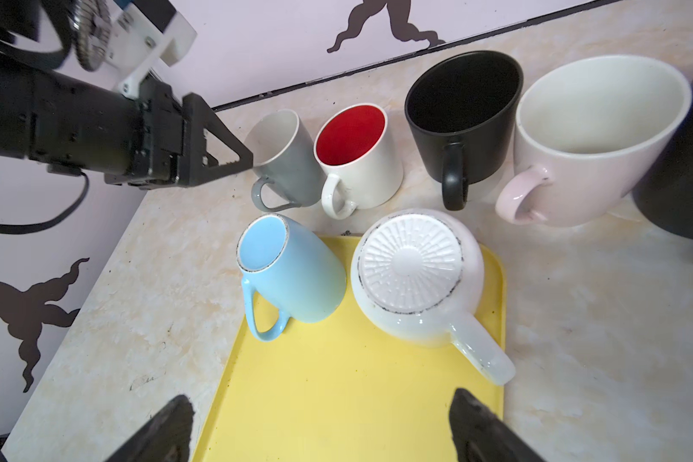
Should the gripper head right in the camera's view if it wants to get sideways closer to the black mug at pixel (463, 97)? yes
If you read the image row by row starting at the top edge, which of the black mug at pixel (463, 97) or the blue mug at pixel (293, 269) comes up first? the black mug
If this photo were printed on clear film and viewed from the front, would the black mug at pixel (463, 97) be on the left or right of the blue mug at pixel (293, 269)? right
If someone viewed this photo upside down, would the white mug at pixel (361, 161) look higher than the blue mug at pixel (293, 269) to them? no
